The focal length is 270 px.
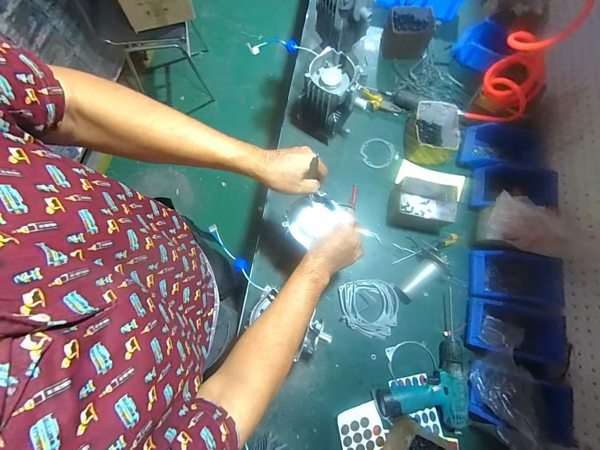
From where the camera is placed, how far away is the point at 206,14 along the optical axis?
185.7 centimetres

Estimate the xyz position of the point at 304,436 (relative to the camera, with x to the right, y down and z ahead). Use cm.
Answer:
(1.0, 50.1, 63.0)

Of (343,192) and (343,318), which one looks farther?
(343,192)

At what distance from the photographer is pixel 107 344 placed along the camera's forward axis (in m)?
0.191

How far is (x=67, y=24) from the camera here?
47.32 inches

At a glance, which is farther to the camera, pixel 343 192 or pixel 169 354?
pixel 343 192

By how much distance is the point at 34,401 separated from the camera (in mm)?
147

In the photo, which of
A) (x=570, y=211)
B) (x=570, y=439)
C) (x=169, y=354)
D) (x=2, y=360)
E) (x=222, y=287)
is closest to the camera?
(x=2, y=360)

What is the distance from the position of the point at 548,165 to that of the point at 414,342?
597 mm

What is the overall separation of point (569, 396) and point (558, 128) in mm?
649

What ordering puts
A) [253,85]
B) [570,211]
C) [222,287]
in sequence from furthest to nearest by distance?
1. [253,85]
2. [222,287]
3. [570,211]

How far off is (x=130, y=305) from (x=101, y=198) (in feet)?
0.344

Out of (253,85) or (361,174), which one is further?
(253,85)

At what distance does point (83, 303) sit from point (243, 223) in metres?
1.405

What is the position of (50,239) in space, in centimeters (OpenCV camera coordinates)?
(-16.9, 1.0, 18.0)

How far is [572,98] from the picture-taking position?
703mm

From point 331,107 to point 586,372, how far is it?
0.802 m

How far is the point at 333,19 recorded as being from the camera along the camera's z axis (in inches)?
30.95

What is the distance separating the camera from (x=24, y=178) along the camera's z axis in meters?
0.185

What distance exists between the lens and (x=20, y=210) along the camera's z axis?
171 millimetres

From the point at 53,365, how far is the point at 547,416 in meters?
0.831

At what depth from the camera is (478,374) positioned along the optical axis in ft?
1.985

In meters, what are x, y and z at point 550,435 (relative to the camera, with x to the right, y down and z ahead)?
(0.502, 0.422, 0.534)
